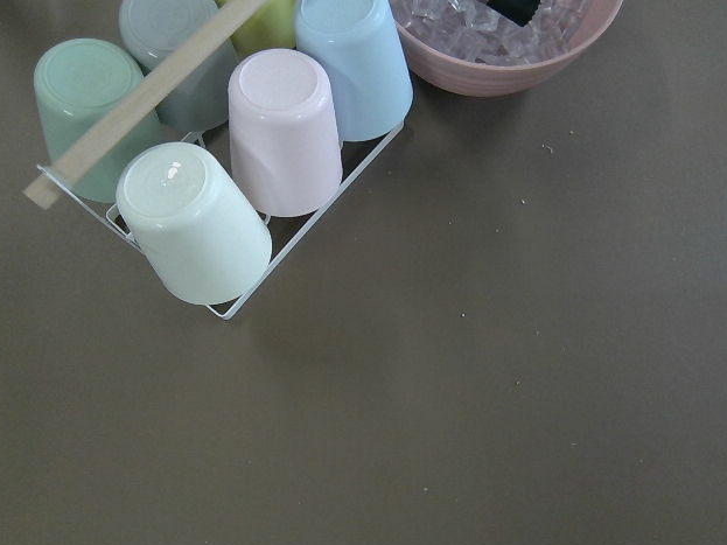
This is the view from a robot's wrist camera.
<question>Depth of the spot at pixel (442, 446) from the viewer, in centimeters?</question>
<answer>about 40.9 centimeters</answer>
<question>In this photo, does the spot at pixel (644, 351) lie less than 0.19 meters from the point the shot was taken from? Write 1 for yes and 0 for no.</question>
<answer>0</answer>
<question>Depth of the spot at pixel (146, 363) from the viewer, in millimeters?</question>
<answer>about 421 millimeters</answer>
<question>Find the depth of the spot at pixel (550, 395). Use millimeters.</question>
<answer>about 419 millimeters</answer>
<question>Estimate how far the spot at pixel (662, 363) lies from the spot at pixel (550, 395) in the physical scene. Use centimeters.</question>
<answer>about 9.4 centimeters</answer>
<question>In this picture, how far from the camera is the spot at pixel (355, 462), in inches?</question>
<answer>about 16.0 inches</answer>
